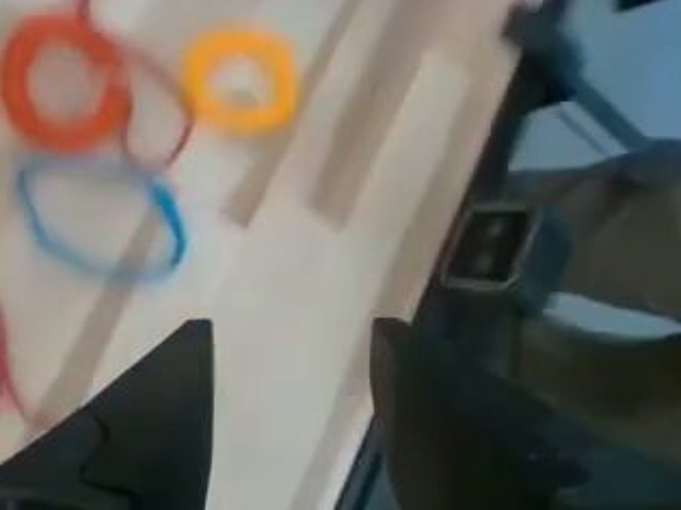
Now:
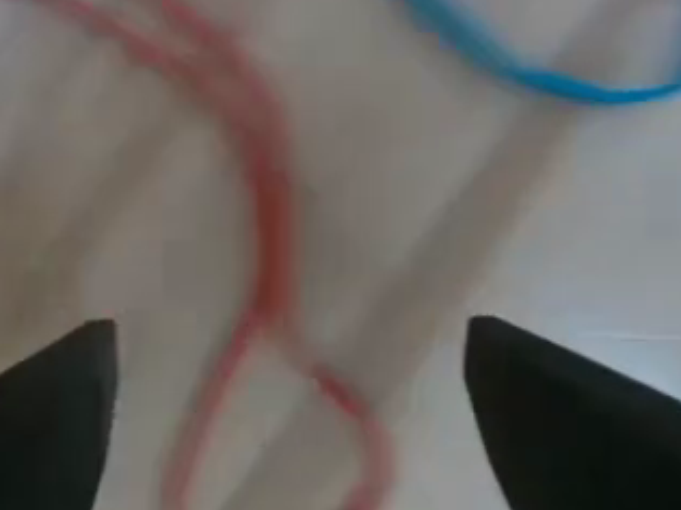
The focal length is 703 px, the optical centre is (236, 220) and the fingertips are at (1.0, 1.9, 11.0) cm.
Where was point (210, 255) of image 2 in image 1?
out of view
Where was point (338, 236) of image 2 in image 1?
[32, 353]
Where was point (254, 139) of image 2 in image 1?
out of view
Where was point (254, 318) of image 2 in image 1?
out of view
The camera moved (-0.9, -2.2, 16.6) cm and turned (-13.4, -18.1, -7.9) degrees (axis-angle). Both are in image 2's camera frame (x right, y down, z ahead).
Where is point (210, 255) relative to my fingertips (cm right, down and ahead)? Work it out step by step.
Same point in image 1: out of view, so can't triangulate
Estimated depth ≈ 11.7 cm
Right of the camera = (x − centre x) × depth ÷ focal length = (210 − 236) × 11.7 ÷ 703 = -0.4 cm
Down from the camera = (y − centre y) × depth ÷ focal length = (255 − 220) × 11.7 ÷ 703 = 0.6 cm
Offset = (right, down, depth) − fingertips = (-0.4, 0.6, 11.7) − (1.0, 1.9, 11.0) = (-1.4, -1.3, 0.7) cm
Would closing now pinch that exact spot? maybe
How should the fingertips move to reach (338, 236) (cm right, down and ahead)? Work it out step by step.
Same point in image 1: (32, 353)
Lens distortion: small
With the camera's turn undone = (32, 353) rotated by (13.4, 18.1, 7.9) degrees = (257, 171)
Parallax in x = 257 − 338 = -81 px
Pixels from centre = 257 − 236 = 21 px
Depth = (focal length × move right − pixels from centre × move ahead) ÷ parallax = (703 × (-0.9) − 21 × 16.6) ÷ (-81) = (-632.7 − 348.6) ÷ (-81) = -981.3 ÷ (-81) = 12.1 cm
Right of the camera = (x − centre x) × depth ÷ focal length = (338 − 236) × 12.1 ÷ 703 = 1.8 cm
Down from the camera = (y − centre y) × depth ÷ focal length = (236 − 220) × 12.1 ÷ 703 = 0.3 cm
Offset = (right, down, depth) − fingertips = (1.8, 0.3, 12.1) − (1.0, 1.9, 11.0) = (0.8, -1.6, 1.1) cm
Would closing now pinch that exact spot? no
